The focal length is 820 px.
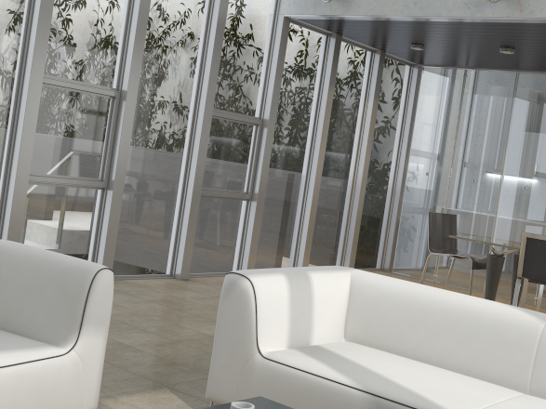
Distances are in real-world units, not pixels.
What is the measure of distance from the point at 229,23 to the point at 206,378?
14.0 ft

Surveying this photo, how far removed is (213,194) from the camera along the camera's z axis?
8049 millimetres

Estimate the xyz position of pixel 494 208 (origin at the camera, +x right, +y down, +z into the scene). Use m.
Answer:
(2.65, 0.05, 9.71)

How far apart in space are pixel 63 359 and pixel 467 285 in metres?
7.27

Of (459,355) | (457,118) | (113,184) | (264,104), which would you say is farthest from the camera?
(457,118)

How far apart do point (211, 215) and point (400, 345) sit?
4.30m

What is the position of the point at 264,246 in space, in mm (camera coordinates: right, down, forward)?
(-85, 447, 8800)

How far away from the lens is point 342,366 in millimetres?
3631

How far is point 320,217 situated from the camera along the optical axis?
9.48m

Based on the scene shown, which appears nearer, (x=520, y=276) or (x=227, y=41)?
(x=520, y=276)

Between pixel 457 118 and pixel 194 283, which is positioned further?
pixel 457 118

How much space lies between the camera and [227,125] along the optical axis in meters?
8.10

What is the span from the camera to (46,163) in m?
6.64

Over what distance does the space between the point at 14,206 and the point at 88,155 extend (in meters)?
0.83

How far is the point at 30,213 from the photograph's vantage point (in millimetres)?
6596

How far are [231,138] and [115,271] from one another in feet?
5.81

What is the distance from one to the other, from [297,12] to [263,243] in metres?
2.42

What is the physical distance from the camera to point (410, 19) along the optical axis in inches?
291

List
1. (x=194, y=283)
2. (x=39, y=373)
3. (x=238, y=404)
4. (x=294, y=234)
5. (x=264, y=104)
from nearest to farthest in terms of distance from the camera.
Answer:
(x=238, y=404) → (x=39, y=373) → (x=194, y=283) → (x=264, y=104) → (x=294, y=234)

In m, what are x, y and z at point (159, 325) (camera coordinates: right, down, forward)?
(-0.77, 0.83, 5.74)

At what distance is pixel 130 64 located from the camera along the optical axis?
6.97 metres

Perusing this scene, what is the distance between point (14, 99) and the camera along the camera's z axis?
6.34 metres
